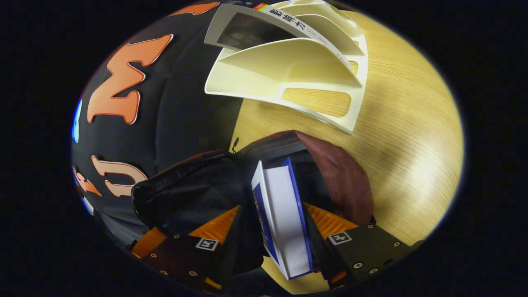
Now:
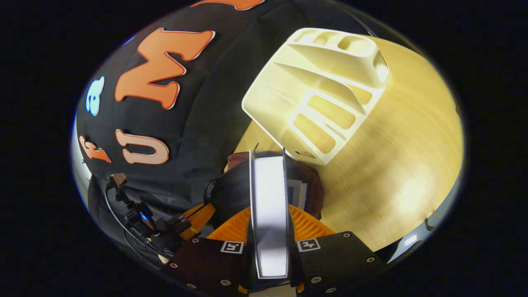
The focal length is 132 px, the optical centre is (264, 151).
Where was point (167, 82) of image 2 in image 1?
[127, 92]
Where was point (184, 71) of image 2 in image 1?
[143, 77]
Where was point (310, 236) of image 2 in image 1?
on the gripper
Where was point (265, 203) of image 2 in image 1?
moved
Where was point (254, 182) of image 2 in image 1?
moved
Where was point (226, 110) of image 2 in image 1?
[202, 114]
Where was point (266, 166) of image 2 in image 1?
moved
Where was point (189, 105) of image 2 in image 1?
[154, 116]
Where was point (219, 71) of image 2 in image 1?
[180, 70]
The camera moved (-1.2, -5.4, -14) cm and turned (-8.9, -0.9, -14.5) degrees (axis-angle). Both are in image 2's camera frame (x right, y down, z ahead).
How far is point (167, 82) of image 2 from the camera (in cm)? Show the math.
Match in image 1: (127, 92)
Lens distortion: too large to triangulate
Depth ≈ 28.6 cm
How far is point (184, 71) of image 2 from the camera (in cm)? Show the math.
Match in image 1: (143, 77)
Lens distortion: too large to triangulate
Depth ≈ 29.2 cm
